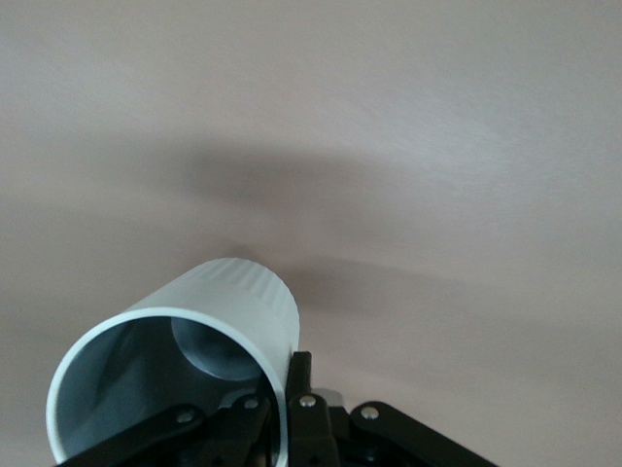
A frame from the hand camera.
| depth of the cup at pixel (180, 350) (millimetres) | 194 |
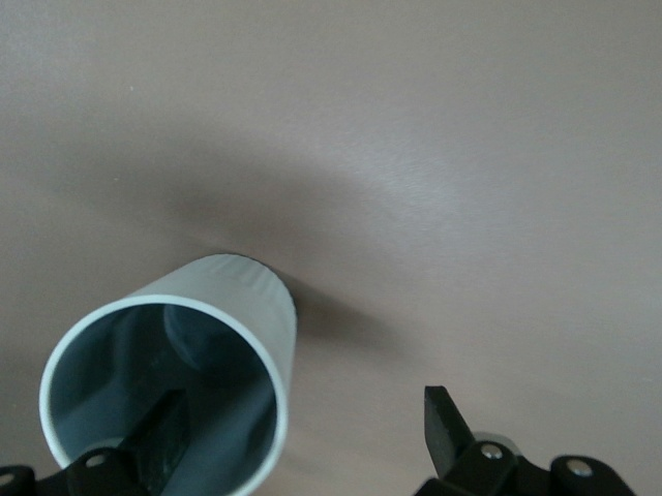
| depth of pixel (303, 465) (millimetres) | 235 |
